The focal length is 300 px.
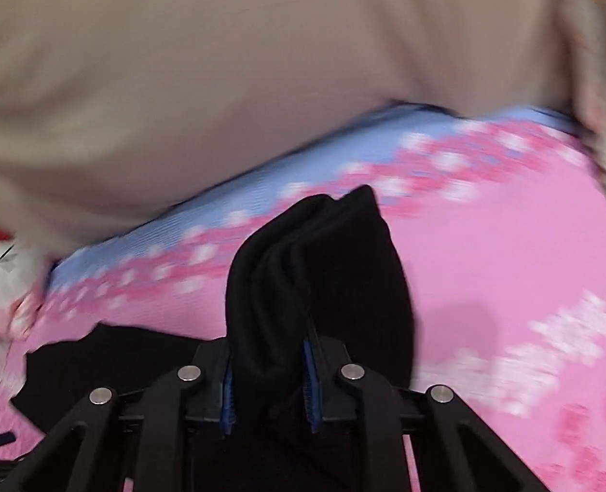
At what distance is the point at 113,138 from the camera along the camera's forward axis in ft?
1.099

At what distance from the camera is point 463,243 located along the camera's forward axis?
0.304m

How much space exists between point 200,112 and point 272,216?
0.193 metres

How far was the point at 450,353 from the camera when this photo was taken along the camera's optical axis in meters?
0.239

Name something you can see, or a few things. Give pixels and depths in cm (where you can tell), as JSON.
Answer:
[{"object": "black pants", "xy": [311, 273]}, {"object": "bedspread", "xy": [514, 263], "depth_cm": 26.1}]

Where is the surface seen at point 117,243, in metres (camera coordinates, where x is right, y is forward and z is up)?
(-0.464, 0.644, 0.005)

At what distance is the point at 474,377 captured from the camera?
0.213m

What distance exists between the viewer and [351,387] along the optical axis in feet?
0.245

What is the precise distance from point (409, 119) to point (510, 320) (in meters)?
0.358

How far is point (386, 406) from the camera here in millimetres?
66

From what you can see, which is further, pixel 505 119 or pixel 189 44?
pixel 505 119

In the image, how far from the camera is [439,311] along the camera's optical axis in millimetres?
272

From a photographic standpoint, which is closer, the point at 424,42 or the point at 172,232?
the point at 424,42

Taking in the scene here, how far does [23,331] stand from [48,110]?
0.735 m

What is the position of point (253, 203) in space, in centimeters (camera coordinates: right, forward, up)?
(-8.4, 49.3, 7.2)

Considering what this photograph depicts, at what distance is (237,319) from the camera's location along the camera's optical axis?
0.103m

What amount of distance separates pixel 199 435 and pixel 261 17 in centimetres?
35.3

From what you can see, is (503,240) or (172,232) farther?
(172,232)
